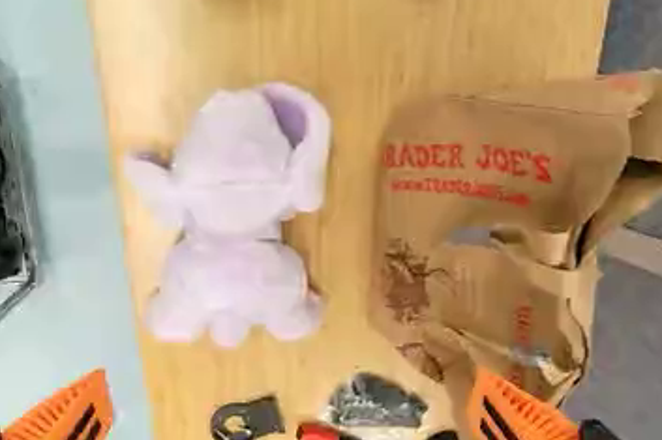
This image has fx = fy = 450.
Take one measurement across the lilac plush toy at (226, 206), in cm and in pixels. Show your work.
Physical span ≈ 24.7 cm
Edge pixels: (226, 92), (226, 345)
Span in pixels = 345 - 92 = 253 px
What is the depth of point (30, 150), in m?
1.069
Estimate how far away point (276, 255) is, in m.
0.469
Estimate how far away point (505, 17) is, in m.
0.494
